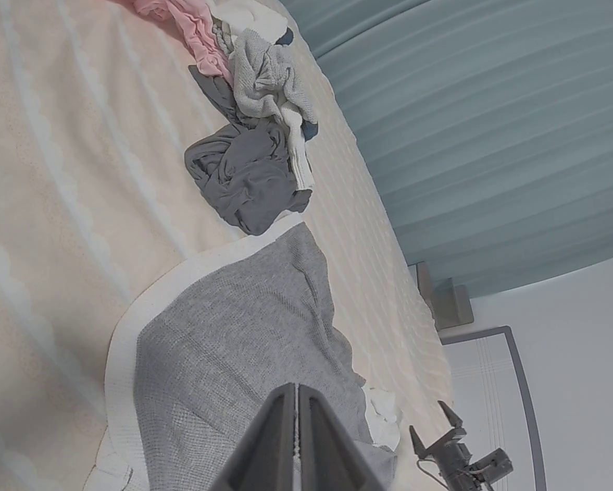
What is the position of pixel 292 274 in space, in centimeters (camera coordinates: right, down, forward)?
(-2.0, 4.2, 39.3)

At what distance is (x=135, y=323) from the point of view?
0.635 feet

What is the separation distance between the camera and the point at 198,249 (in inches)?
10.86

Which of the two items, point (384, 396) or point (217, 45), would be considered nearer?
point (217, 45)

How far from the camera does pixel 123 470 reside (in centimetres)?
13.6

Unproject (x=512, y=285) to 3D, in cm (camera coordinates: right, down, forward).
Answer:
(138.2, 26.5, 153.9)

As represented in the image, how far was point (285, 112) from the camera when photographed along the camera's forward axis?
362mm

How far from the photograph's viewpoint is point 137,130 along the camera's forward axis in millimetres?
245

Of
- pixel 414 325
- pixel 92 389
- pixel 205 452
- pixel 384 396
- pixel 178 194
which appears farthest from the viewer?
pixel 414 325

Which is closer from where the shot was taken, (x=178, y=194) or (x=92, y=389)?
(x=92, y=389)

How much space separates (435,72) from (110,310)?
1.444 m

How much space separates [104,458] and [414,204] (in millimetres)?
1566

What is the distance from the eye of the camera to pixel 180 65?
32.8 centimetres

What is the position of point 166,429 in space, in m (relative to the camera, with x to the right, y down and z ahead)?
(-0.113, 0.151, 0.177)

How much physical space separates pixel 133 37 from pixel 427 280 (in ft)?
5.924

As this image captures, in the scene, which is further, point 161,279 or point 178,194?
point 178,194

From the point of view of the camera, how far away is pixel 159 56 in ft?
0.970

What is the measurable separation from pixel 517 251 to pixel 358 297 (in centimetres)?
141.2

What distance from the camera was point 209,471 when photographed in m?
0.183

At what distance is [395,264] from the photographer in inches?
42.20

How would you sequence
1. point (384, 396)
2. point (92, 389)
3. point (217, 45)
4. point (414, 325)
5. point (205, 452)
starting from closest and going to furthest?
1. point (92, 389)
2. point (205, 452)
3. point (217, 45)
4. point (384, 396)
5. point (414, 325)

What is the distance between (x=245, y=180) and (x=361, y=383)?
419 mm

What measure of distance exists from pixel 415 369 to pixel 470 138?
1101 mm
